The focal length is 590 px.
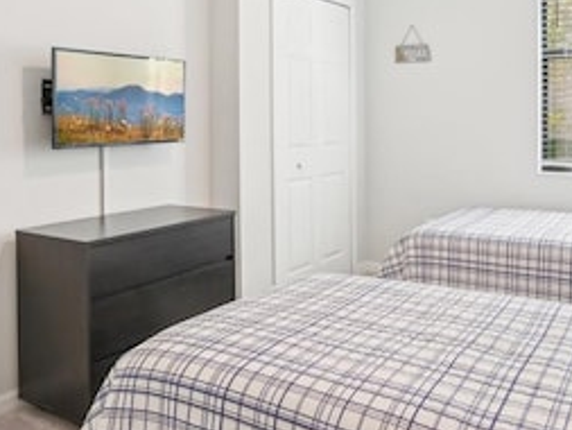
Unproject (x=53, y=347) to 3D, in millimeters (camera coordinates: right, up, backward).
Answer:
(-923, -507, -2618)

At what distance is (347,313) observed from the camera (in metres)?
1.83

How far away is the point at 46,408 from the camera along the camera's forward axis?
8.93 ft

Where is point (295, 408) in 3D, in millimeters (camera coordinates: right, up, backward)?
(31, -405, -1355)

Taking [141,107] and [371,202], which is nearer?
[141,107]

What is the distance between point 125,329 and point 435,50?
2.85 m

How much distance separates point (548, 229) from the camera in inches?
121

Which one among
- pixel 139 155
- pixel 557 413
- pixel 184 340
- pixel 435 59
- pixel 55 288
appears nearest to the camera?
pixel 557 413

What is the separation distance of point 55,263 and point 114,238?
0.26 metres

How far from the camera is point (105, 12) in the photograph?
9.48 feet

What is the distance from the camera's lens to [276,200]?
3.74 m

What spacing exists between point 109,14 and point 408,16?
7.44ft

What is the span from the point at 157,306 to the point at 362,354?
142 cm

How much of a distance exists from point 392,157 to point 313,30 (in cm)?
118

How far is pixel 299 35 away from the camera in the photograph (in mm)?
3813

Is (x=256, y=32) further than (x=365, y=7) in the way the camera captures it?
No

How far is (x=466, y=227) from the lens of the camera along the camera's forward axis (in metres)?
3.22

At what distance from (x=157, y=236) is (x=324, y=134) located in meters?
1.78

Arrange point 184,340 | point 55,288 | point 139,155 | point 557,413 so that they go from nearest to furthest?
point 557,413 → point 184,340 → point 55,288 → point 139,155

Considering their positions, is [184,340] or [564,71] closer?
[184,340]

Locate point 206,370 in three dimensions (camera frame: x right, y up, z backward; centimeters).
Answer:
(-18, -36, -153)

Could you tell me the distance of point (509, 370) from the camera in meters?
1.39

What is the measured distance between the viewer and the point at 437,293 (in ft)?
6.56
